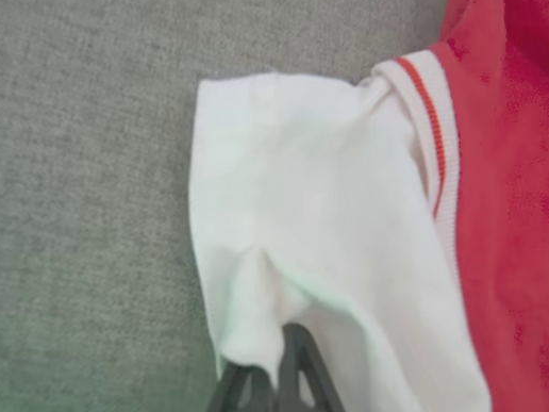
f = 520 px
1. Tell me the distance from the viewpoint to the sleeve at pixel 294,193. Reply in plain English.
From where the picture was taken, the sleeve at pixel 294,193 is about 4.4 inches away.
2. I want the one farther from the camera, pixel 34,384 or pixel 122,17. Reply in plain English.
In this photo, of pixel 34,384 and pixel 122,17, the more distant one is pixel 122,17.
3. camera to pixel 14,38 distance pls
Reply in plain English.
The camera depth at pixel 14,38 is 4.6 inches.
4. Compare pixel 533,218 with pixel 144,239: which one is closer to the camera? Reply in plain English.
Measured from the camera, the closer of pixel 533,218 and pixel 144,239 is pixel 144,239.
